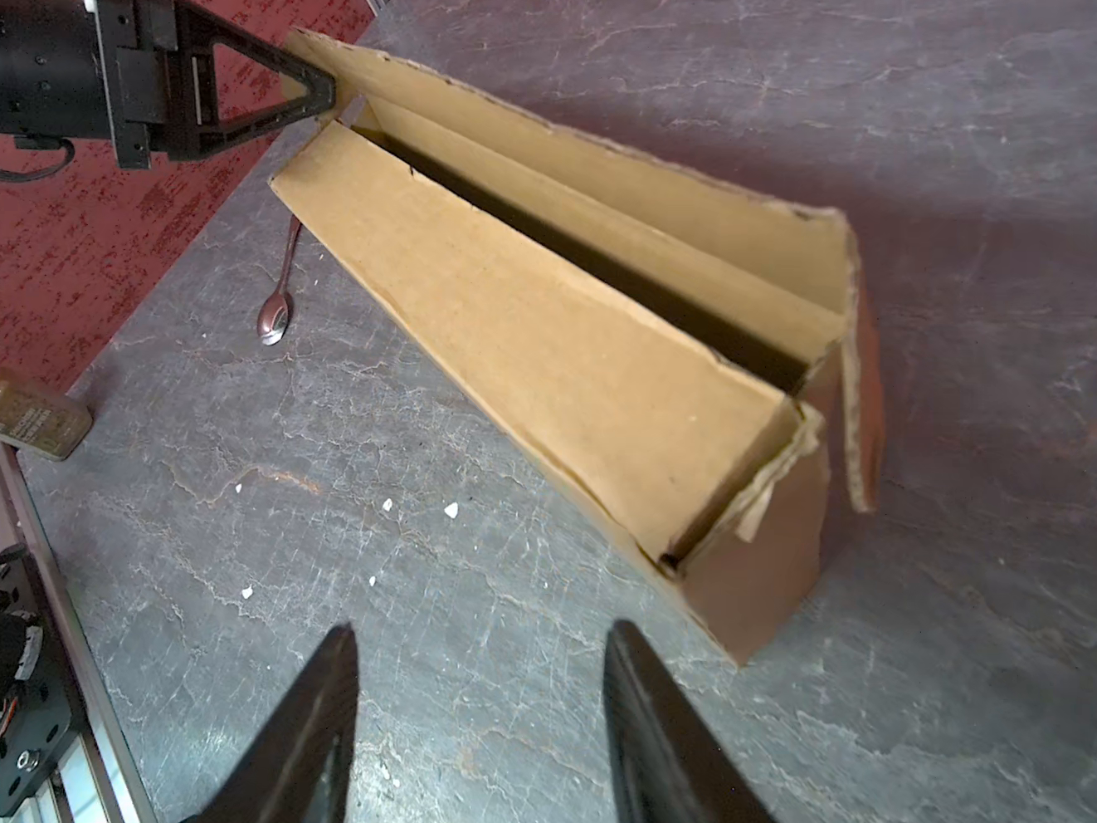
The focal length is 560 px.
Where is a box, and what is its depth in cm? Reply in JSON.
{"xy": [656, 324], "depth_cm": 15.4}
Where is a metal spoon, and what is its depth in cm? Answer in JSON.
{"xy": [280, 306], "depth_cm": 51.9}
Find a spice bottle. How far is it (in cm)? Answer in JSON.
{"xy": [14, 410], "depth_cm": 51.3}
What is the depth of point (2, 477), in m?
0.603
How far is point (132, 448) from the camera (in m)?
0.523
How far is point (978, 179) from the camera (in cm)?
29.8
